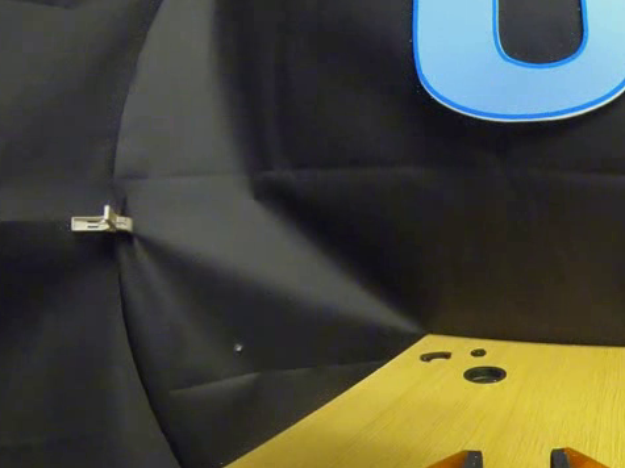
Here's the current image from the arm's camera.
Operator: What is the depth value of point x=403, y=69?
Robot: 50.9 centimetres.
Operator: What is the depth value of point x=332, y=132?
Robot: 59.4 centimetres.
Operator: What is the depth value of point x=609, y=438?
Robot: 26.0 centimetres.
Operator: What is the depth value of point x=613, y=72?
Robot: 35.4 centimetres.
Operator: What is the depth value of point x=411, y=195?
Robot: 55.3 centimetres.
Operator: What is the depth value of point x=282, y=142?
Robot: 64.6 centimetres.
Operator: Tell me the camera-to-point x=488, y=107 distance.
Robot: 44.4 centimetres.
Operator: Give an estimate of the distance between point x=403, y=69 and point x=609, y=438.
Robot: 53.9 centimetres.
